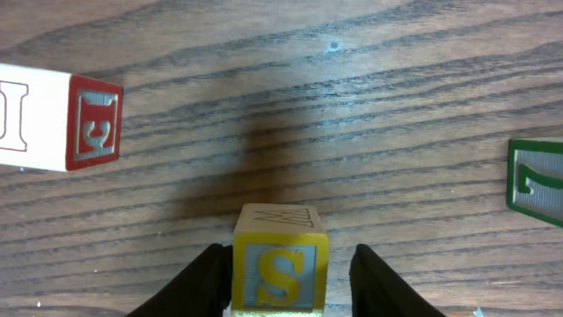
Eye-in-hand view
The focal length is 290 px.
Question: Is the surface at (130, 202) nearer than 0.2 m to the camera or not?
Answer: Yes.

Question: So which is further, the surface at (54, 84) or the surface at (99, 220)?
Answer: I'd go with the surface at (99, 220).

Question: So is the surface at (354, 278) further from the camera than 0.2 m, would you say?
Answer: No.

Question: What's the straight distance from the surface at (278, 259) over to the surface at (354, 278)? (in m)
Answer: Around 0.026 m.

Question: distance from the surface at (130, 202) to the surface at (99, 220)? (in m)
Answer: It's about 0.015 m.

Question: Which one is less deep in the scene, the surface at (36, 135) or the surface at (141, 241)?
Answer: Going with the surface at (36, 135).

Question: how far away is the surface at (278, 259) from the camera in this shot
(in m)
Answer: 0.086 m from the camera.

